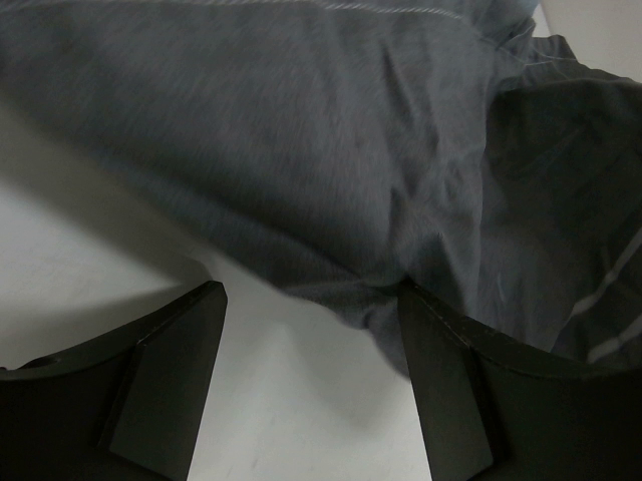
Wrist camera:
Find the distance between the mat seen at 330,150 and the camera. 16 cm.
what is distance of point 541,108 to the camera Maybe 28 cm.
I wonder if point 309,372 is further away from the camera than point 402,281. Yes.
Straight-line distance, the mat seen at 330,150 to point 533,132? ~19 cm
Between point 65,178 and point 590,166, what's closest to the camera? The closer one is point 65,178.
Estimate depth: point 533,132. Close to 28 cm.
Tell me how far into the scene point 222,382 sits, measured from the camera. Point 222,382 sits about 16 cm away.
